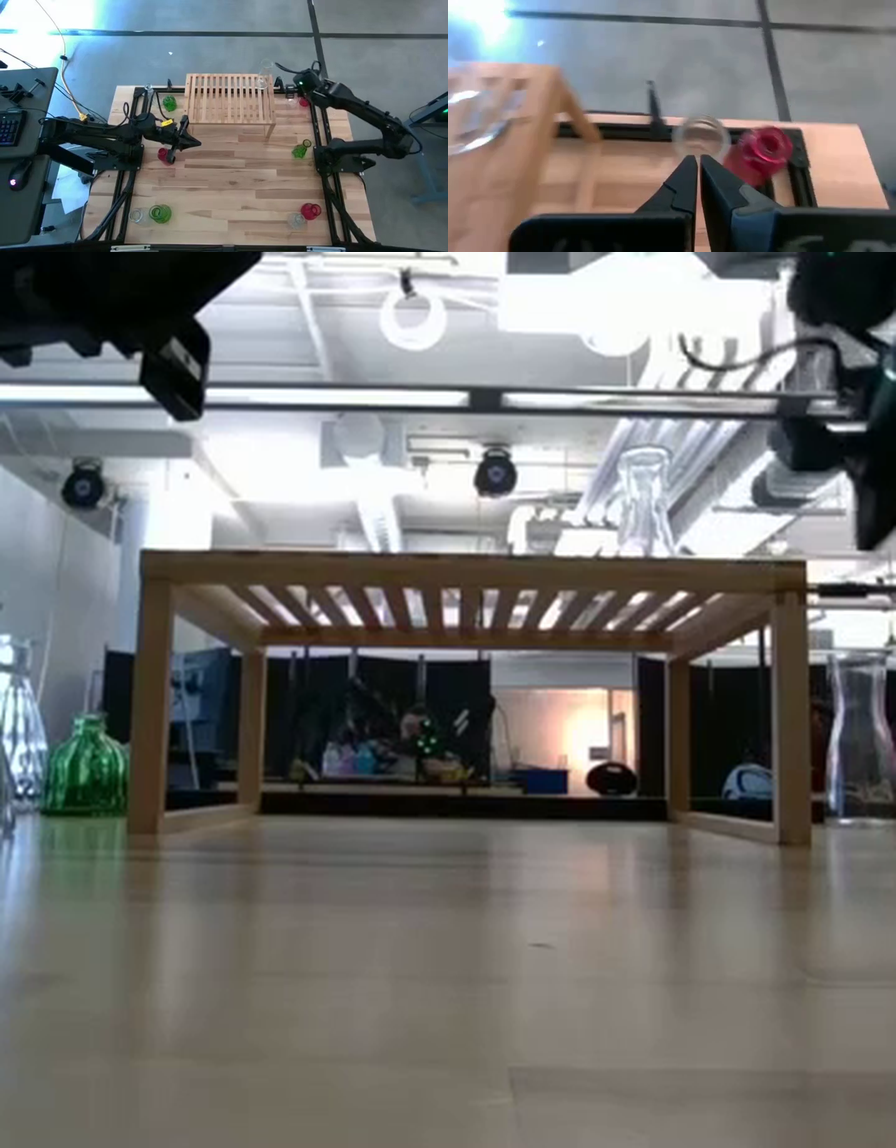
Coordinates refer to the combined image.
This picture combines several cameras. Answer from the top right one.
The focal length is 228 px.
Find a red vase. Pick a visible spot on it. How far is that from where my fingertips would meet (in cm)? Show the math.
Where the fingertips would meet: at (698, 165), depth ≈ 10.9 cm
Red vase: at (766, 148), depth ≈ 21.9 cm
Forward = object depth − fingertip depth = 21.9 − 10.9 = 11.0 cm
Right of the fingertips ≈ 7.7 cm
Down from the fingertips ≈ 0.3 cm
Straight-line distance = √(forward² + right² + down²) = √(11.0² + 7.7² + 0.3²) = 13.4 cm
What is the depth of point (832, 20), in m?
1.773
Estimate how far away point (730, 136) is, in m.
0.336
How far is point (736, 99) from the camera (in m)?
1.408
